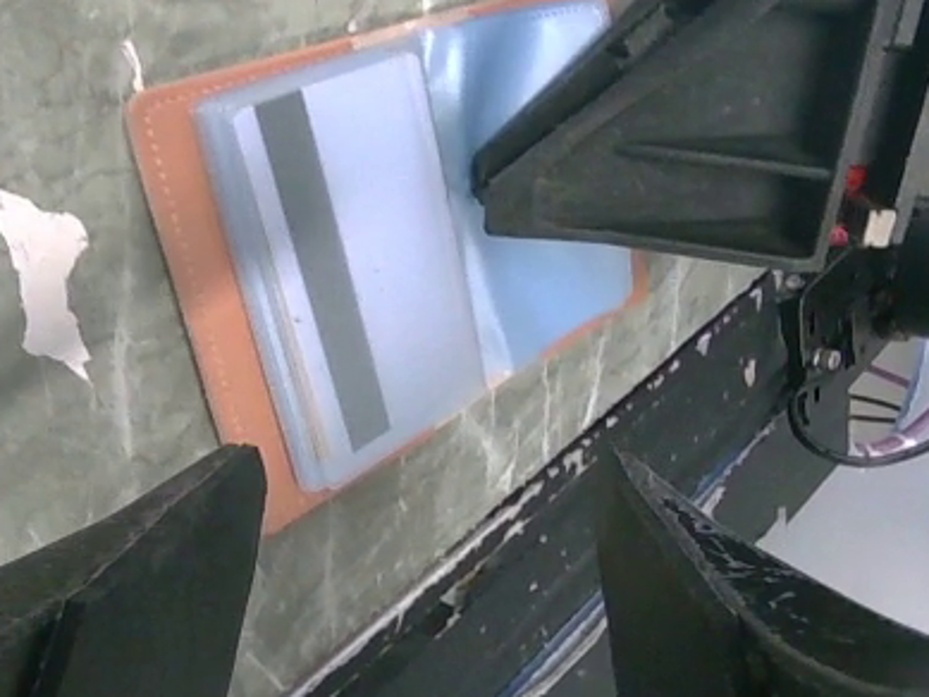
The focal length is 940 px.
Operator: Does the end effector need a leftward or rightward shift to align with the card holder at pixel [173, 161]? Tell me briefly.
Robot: Should be left.
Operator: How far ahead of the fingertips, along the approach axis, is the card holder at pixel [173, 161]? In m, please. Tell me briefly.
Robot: 0.074m in the pointing direction.
